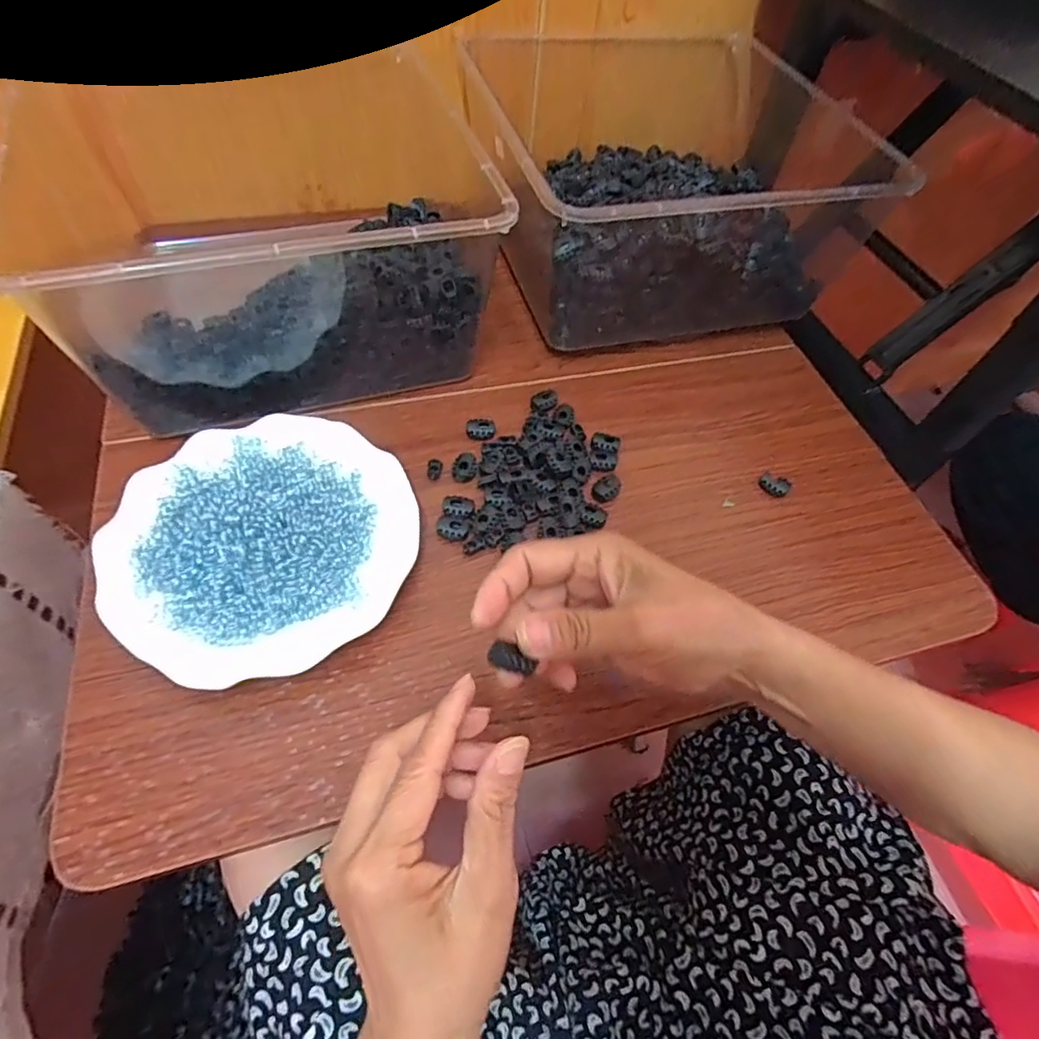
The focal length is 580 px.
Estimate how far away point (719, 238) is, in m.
0.472
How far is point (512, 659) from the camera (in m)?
0.246
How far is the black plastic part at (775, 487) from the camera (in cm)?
44.5
